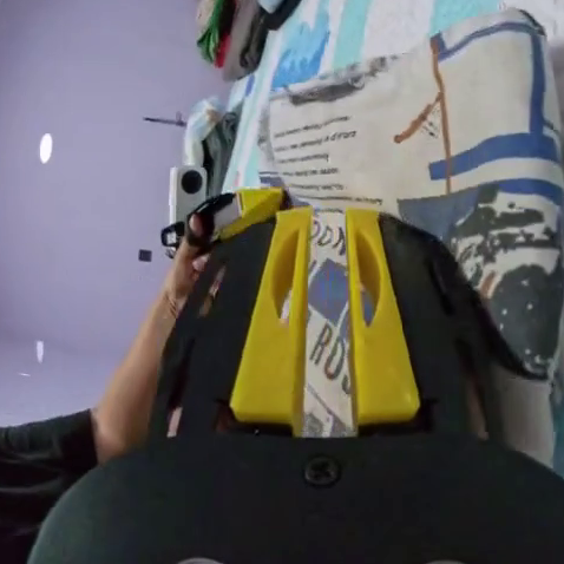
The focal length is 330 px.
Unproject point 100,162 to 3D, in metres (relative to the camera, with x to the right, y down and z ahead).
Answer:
(-1.440, -0.858, 2.304)

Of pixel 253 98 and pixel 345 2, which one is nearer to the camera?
pixel 345 2

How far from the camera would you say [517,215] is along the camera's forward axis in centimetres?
7.6

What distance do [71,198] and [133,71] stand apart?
1.100m

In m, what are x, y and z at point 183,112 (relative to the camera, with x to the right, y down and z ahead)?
(-0.803, -1.268, 2.321)

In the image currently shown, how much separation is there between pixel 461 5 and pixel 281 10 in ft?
1.599

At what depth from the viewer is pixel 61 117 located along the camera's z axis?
209.2cm

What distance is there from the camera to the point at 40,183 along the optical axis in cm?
222.4

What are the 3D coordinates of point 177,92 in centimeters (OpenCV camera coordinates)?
(-85.5, -141.0, 225.0)

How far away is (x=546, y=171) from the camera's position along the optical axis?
0.071m

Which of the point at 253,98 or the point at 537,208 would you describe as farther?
the point at 253,98

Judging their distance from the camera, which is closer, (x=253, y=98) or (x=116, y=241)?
(x=253, y=98)

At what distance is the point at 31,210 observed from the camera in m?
2.274

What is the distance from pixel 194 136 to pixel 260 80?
0.693 ft

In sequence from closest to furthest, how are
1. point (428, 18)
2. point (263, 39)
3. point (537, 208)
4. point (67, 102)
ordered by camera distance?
1. point (537, 208)
2. point (428, 18)
3. point (263, 39)
4. point (67, 102)

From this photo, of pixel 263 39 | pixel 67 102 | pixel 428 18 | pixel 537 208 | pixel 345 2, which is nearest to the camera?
pixel 537 208

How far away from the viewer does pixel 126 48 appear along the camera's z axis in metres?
2.021

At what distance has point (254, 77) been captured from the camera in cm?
66.2

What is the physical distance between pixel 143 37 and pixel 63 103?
808 mm

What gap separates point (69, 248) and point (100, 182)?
2.000 ft

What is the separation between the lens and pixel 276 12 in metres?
0.483

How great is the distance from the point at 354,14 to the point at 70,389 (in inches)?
129.84

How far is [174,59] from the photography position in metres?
2.140
